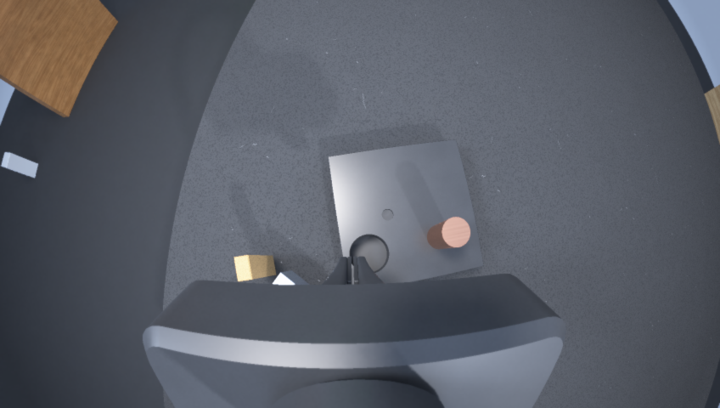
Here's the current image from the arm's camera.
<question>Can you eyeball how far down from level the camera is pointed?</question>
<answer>79°</answer>
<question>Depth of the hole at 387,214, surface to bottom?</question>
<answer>0.003 metres</answer>
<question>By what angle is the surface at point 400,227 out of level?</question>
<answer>0°</answer>
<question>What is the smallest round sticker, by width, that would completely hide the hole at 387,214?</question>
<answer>0.010 metres</answer>
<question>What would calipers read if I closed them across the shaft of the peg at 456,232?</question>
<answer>0.021 metres</answer>
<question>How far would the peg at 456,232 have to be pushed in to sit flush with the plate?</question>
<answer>0.046 metres</answer>
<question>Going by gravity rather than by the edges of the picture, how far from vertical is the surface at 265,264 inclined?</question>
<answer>0°</answer>
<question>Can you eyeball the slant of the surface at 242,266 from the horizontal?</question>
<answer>0°</answer>
